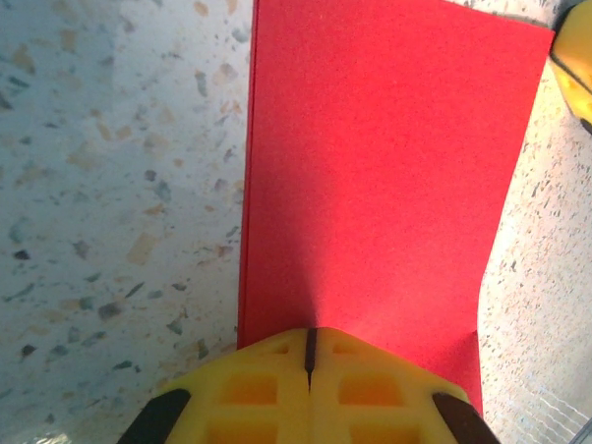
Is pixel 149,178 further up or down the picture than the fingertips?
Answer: Up.
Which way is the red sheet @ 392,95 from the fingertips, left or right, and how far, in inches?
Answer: 0.7 inches right.
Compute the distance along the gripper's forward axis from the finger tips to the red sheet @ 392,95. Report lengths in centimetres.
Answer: 1.6 centimetres.
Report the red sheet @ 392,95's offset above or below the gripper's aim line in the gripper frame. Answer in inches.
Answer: 2.2 inches up.
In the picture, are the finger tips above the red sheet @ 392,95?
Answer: No.
